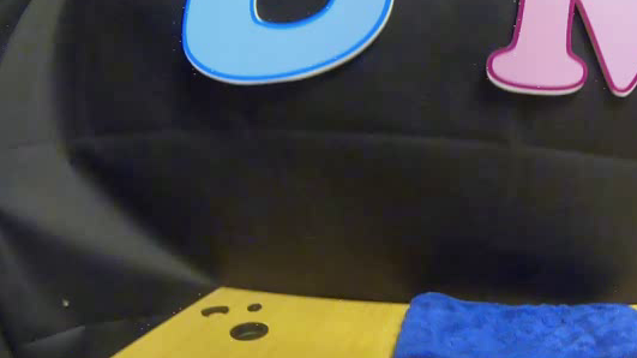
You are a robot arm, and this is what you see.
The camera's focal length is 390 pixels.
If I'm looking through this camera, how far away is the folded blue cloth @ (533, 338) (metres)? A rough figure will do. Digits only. 0.35
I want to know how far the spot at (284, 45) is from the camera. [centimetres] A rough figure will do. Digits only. 43
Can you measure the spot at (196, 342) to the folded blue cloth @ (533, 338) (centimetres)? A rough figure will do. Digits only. 43
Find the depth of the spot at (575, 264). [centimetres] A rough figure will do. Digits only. 39
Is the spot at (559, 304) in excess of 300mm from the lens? yes
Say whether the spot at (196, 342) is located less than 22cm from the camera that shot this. no
